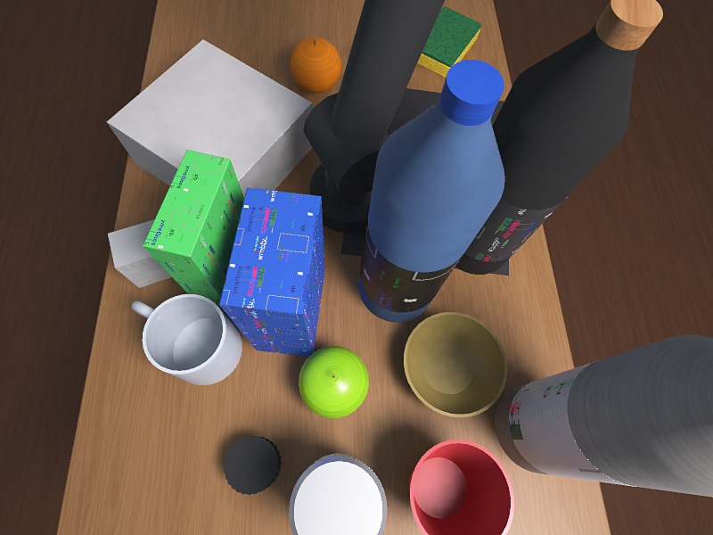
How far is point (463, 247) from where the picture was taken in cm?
32.8

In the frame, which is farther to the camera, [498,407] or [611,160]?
[611,160]

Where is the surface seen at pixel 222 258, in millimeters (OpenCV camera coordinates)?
(-122, -8, 397)

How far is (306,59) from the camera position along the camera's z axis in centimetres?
56.1

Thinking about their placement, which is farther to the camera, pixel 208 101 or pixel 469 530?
pixel 208 101

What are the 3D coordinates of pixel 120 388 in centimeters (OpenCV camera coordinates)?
(-24.5, 12.6, 45.5)

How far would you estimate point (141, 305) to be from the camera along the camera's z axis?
0.420 metres

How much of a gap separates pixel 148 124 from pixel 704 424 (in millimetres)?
540

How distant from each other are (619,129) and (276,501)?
0.431 meters

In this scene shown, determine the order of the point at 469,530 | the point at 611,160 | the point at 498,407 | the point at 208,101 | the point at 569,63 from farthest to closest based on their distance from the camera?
the point at 611,160 > the point at 208,101 > the point at 498,407 > the point at 469,530 > the point at 569,63

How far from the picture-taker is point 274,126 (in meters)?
0.494

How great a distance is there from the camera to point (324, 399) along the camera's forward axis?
40.5 cm

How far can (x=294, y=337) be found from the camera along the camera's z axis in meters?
0.395

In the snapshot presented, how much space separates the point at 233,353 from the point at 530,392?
11.29 inches

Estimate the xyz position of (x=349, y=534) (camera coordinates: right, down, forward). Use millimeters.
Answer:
(-5, 195, 321)

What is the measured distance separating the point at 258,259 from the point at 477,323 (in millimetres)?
250

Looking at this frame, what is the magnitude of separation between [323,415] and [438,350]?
5.75 inches

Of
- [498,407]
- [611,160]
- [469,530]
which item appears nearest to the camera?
[469,530]

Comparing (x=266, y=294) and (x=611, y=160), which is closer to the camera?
(x=266, y=294)

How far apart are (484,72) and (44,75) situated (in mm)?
1723

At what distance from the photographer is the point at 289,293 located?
1.068ft

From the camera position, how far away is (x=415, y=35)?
0.320 metres

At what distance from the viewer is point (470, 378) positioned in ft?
1.551
